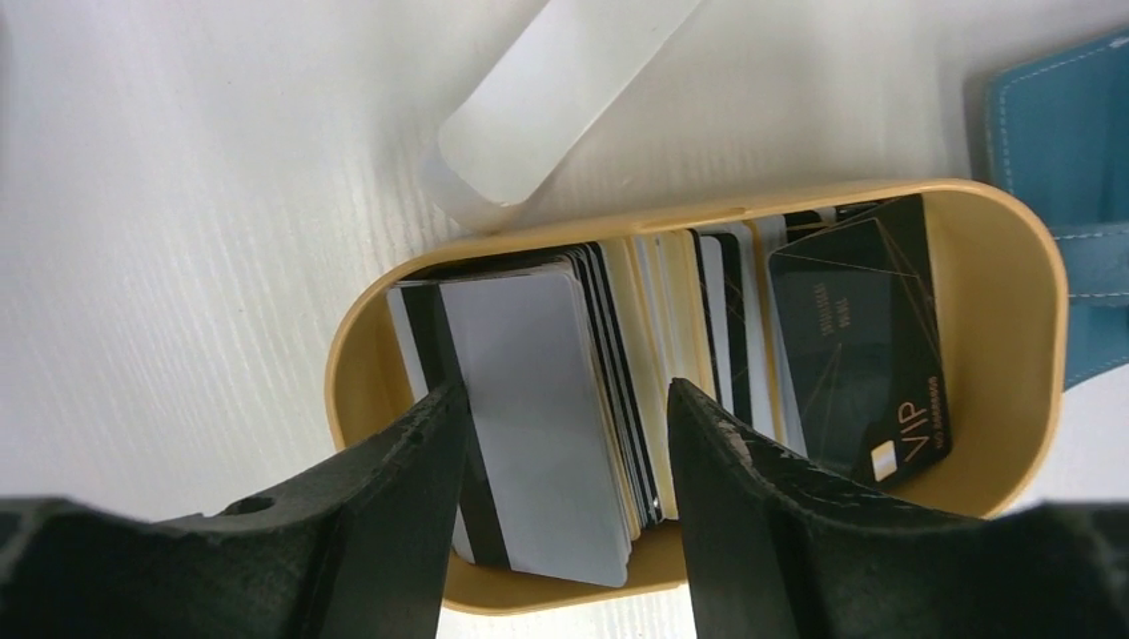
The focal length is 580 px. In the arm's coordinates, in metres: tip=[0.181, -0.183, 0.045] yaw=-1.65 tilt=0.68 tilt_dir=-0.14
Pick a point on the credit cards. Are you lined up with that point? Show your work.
Credit cards: pixel (533, 400)
Spot straight below the gripper: (566, 393)
Error right in the image ≈ -0.008 m
Error up in the image ≈ -0.001 m
Image right, in the arm's axes = (cos(yaw), sin(yaw)) = (cos(-1.65), sin(-1.65)) = (-0.079, -0.997)
Image up, in the arm's axes = (-sin(yaw), cos(yaw)) = (0.997, -0.079)
Move = error right · image right + error up · image up = -0.008 · (-0.079, -0.997) + (-0.001) · (0.997, -0.079) = (0.000, 0.008) m
New position = tip + move = (0.181, -0.183) + (0.000, 0.008) = (0.181, -0.175) m
Length of the move = √(0.000² + 0.008²) = 0.008 m
Lined up (within 0.02 m)? 0.008 < 0.02, so yes
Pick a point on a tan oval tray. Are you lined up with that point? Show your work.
Tan oval tray: pixel (1013, 306)
Spot straight below the gripper: (566, 393)
Error right in the image ≈ 0.125 m
Error up in the image ≈ 0.020 m
Image right, in the arm's axes = (cos(yaw), sin(yaw)) = (cos(-1.65), sin(-1.65)) = (-0.079, -0.997)
Image up, in the arm's axes = (-sin(yaw), cos(yaw)) = (0.997, -0.079)
Move = error right · image right + error up · image up = 0.125 · (-0.079, -0.997) + 0.020 · (0.997, -0.079) = (0.010, -0.126) m
New position = tip + move = (0.181, -0.183) + (0.010, -0.126) = (0.191, -0.309) m
Length of the move = √(0.010² + (-0.126)²) = 0.126 m
Lined up (within 0.02 m)? 0.126 ≥ 0.02, so no
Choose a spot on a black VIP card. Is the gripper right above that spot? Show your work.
Black VIP card: pixel (852, 348)
Spot straight below the gripper: (566, 393)
Error right in the image ≈ 0.080 m
Error up in the image ≈ 0.008 m
Image right, in the arm's axes = (cos(yaw), sin(yaw)) = (cos(-1.65), sin(-1.65)) = (-0.079, -0.997)
Image up, in the arm's axes = (-sin(yaw), cos(yaw)) = (0.997, -0.079)
Move = error right · image right + error up · image up = 0.080 · (-0.079, -0.997) + 0.008 · (0.997, -0.079) = (0.002, -0.080) m
New position = tip + move = (0.181, -0.183) + (0.002, -0.080) = (0.183, -0.263) m
Length of the move = √(0.002² + (-0.080)²) = 0.080 m
Lined up (within 0.02 m)? 0.080 ≥ 0.02, so no
